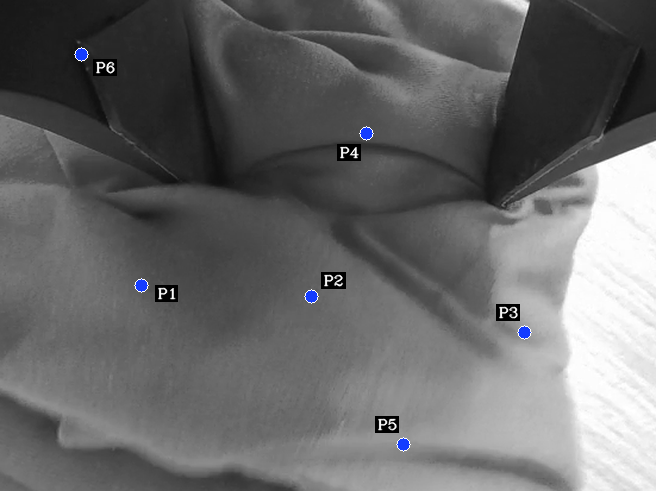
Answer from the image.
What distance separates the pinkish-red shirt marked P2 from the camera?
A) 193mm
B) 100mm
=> B
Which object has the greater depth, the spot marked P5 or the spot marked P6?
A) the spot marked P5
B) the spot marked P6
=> A
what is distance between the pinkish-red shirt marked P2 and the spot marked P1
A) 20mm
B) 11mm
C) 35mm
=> C
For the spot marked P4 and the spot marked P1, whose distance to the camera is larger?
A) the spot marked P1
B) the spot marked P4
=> B
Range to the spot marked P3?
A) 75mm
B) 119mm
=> B
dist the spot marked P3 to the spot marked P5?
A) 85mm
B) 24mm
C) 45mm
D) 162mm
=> C
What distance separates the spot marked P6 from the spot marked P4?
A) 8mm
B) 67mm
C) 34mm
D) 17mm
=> B
